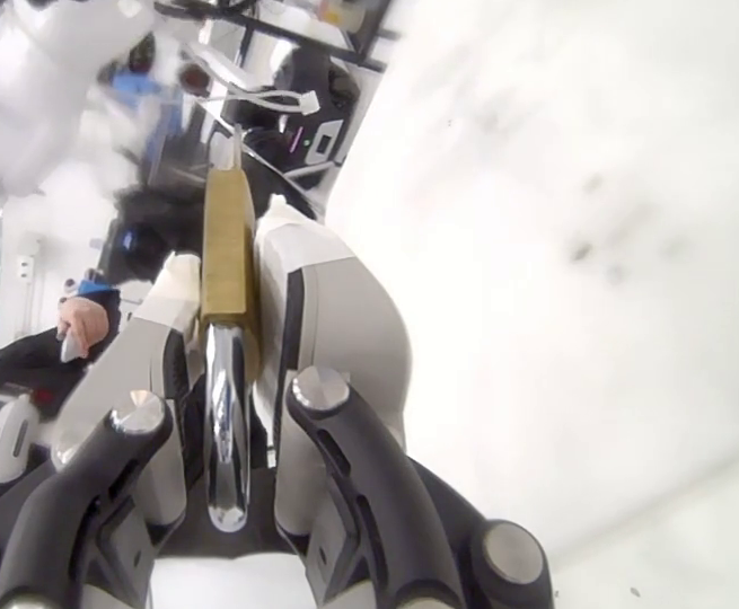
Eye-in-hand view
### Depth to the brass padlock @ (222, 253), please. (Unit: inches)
4.0in from the camera.

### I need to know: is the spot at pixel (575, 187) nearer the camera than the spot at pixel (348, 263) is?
no

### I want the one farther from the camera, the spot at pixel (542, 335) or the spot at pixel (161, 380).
The spot at pixel (542, 335), I'd say.

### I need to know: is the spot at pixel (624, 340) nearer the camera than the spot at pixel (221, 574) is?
yes

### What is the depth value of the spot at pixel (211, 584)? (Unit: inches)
That's 14.8in.

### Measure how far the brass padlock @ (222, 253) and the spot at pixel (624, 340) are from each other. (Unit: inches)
Somewhere around 7.9in.

